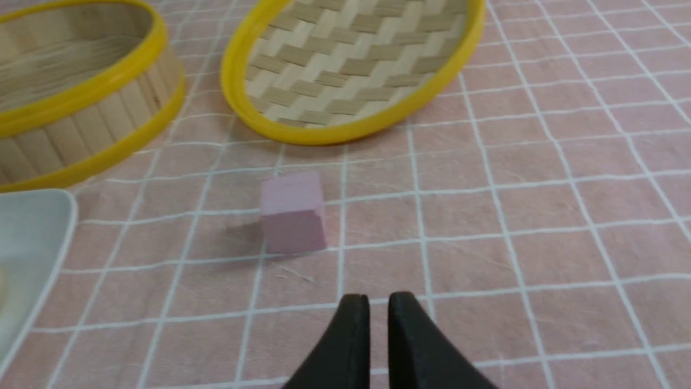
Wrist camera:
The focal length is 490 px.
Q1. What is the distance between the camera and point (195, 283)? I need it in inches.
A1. 11 in.

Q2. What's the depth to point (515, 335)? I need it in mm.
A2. 237 mm.

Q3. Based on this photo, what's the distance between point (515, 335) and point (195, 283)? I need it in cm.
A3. 18 cm.

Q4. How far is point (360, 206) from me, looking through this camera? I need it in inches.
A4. 12 in.

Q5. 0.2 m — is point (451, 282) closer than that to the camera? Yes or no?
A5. No.

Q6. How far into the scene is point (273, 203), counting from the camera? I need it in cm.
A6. 28 cm.

